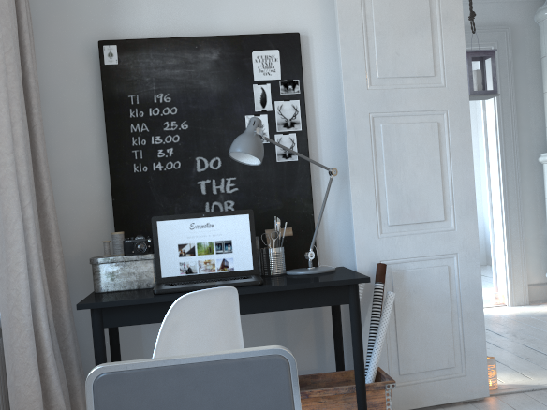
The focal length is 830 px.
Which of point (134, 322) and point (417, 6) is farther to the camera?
point (417, 6)

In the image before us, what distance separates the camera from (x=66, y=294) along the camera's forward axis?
3714mm

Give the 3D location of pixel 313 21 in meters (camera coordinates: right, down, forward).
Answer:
(0.20, -0.90, 4.14)

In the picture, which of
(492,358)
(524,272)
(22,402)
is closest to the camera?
(22,402)

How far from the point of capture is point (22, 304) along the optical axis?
10.6 ft

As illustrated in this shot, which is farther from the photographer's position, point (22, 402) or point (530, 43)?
point (530, 43)

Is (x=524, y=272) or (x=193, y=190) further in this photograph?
(x=524, y=272)

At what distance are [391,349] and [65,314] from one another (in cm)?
153

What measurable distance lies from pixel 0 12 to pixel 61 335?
1.37 meters

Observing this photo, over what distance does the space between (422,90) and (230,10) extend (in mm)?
1012

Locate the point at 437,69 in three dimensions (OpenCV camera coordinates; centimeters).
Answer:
(82, -67, 410)

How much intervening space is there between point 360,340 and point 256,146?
0.93 m

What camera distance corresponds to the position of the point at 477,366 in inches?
162

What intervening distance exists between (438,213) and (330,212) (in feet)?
1.78

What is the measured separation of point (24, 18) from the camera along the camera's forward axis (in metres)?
3.72

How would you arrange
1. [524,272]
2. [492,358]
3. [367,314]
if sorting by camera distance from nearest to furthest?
[367,314] < [492,358] < [524,272]

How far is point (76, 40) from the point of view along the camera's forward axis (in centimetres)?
404

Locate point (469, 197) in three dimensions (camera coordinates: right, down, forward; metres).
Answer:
(0.99, -0.04, 4.12)

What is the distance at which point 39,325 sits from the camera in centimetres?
332

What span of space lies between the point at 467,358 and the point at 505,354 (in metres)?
1.26

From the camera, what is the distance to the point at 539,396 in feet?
13.5

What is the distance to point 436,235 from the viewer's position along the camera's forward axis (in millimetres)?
4070

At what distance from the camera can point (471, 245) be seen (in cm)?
412
